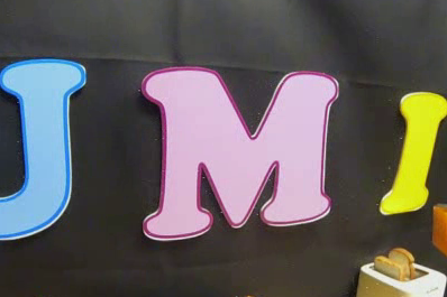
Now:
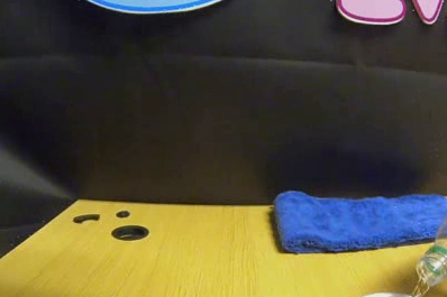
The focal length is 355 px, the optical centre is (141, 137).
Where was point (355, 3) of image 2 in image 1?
[160, 225]
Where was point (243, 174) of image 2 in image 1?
out of view
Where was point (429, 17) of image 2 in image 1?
[238, 222]
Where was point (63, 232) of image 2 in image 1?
out of view
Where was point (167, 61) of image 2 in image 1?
[1, 265]
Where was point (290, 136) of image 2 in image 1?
out of view
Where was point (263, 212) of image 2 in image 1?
out of view
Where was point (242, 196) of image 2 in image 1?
out of view
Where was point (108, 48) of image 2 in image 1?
out of view
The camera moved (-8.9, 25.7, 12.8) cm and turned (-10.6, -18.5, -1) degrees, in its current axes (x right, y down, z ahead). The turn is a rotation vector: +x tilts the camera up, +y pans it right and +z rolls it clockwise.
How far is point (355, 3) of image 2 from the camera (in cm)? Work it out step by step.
Same point in image 1: (160, 225)
Lens distortion: too large to triangulate
Depth ≈ 39.2 cm
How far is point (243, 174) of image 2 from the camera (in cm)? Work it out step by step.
Same point in image 1: out of view, so can't triangulate
Depth ≈ 54.4 cm
